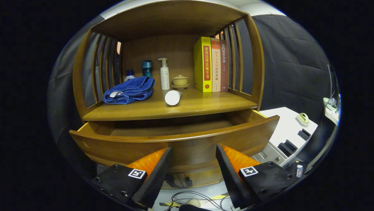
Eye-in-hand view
Q1. How distant is pixel (158,164) from pixel (248,169)?
1: 3.7 inches 2: 1.9 inches
A1. 1

Q2. Work out whether pixel (240,59) or pixel (248,169) is the more distant one.
1: pixel (240,59) 2: pixel (248,169)
A2. 1

Q3. Would you say pixel (133,81) or pixel (169,53) is farther from the camera?
1: pixel (169,53) 2: pixel (133,81)
A3. 1

Q4. camera to pixel (169,115) distance pls
1: 10.7 inches 2: 16.7 inches
A4. 1

Q5. Now determine: pixel (189,81) or pixel (158,164), which is farther from the camera?
1: pixel (189,81) 2: pixel (158,164)
A5. 1

